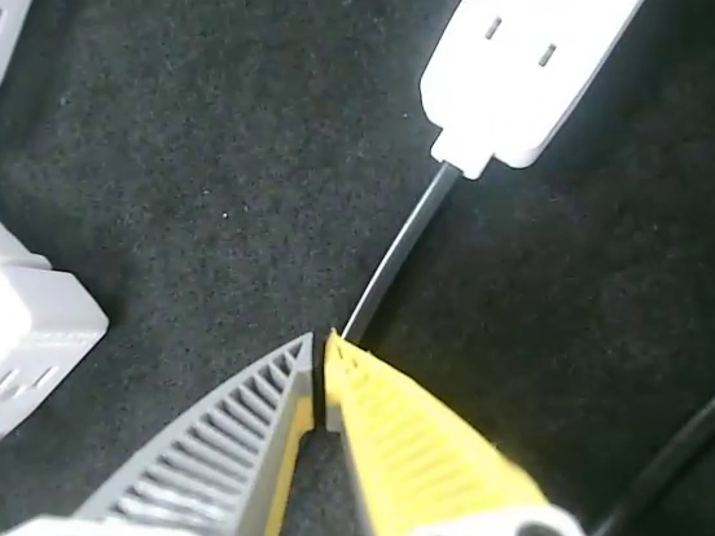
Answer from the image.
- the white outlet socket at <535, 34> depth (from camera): 4 inches
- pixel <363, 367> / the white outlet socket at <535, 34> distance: 3 inches
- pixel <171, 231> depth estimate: 6 inches
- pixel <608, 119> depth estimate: 5 inches
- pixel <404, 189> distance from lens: 6 inches
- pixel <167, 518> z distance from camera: 3 inches
